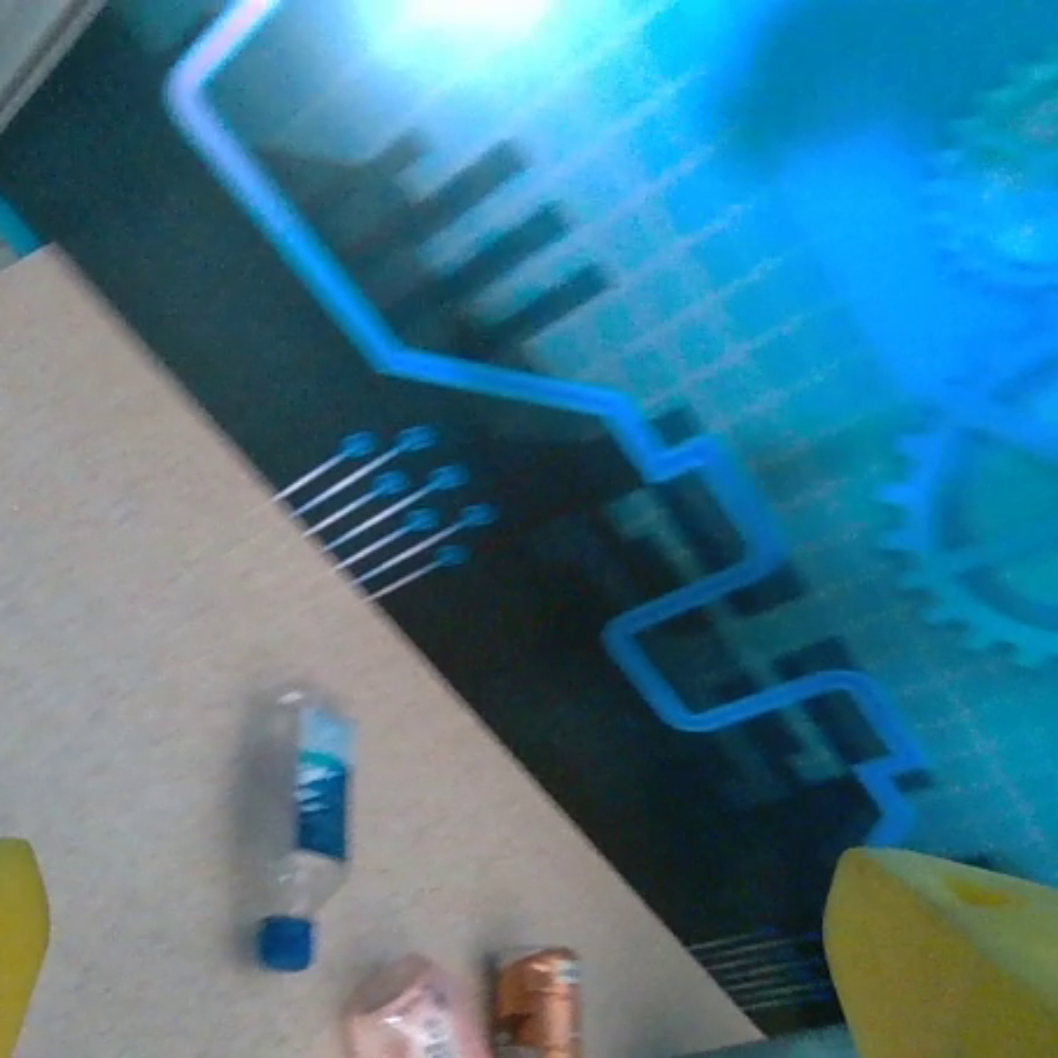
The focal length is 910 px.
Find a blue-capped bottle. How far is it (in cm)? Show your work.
Pixel: (308, 728)
Edge pixels: (299, 969), (315, 692)
Size in the image = sqrt((315 - 299)^2 + (969 - 692)^2) = 277 px
Physical size ≈ 15.6 cm
Depth = focal length * physical size / size in the image = 910 * 15.6 / 277 = 51.2 cm
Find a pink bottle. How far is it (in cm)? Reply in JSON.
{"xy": [415, 1042], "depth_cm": 51.2}
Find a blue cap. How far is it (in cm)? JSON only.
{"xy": [287, 937], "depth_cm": 48.6}
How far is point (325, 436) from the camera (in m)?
0.65
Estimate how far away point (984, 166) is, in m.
0.47
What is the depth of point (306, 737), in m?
0.54
